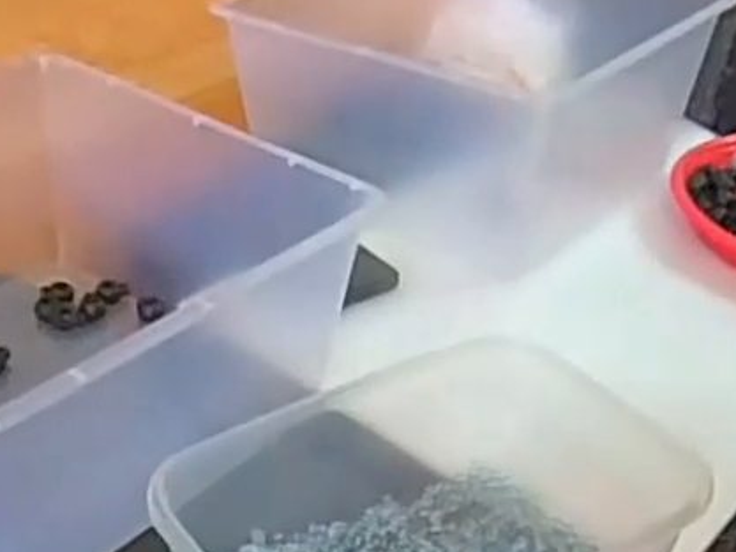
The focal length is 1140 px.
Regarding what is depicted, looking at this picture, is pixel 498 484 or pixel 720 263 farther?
pixel 720 263

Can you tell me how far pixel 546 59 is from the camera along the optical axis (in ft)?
3.527

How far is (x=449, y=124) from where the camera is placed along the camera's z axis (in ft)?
2.761

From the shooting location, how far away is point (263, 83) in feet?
2.968

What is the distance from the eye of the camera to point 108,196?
0.812 m

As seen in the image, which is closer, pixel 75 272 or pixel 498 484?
pixel 498 484

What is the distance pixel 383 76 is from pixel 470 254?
0.142 meters

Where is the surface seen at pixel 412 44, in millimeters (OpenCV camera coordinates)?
(41, -214, 1113)

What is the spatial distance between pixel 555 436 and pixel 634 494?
0.054m

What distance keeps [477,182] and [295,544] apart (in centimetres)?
35.9

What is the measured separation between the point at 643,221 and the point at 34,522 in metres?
0.531

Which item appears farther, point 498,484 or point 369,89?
point 369,89

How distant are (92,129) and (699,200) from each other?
46.7 centimetres

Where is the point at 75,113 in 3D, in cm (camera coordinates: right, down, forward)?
(-19.8, -10.8, 79.0)

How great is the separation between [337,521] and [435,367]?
102 mm

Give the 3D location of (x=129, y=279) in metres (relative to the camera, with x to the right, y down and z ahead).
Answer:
(-0.173, 0.003, 0.832)

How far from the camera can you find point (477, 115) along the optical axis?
2.755 ft

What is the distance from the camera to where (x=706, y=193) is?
3.051ft

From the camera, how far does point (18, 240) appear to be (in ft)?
2.677

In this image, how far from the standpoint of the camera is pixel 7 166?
79.6 cm

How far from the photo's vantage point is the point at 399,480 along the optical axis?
2.138ft
